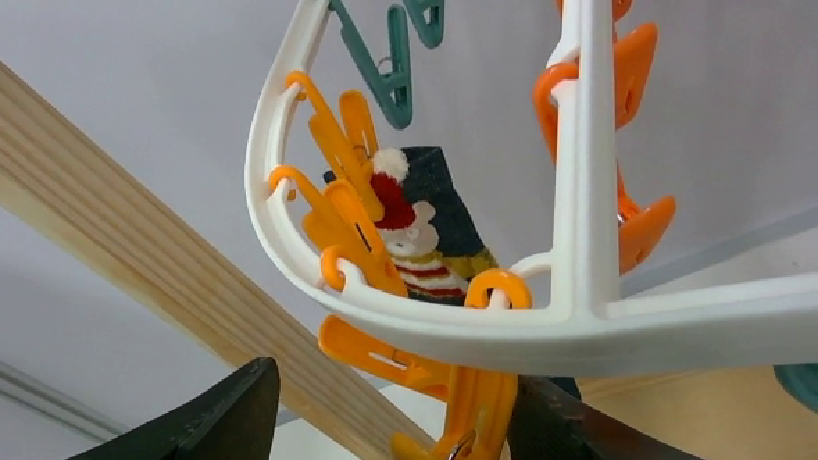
Give the along-axis distance from the fingertip plane to the orange clip at pixel [332, 139]. Report lengths in mm. Number only.
116
Before grasping the orange clip at pixel [332, 139], does the gripper need to go left?
Yes
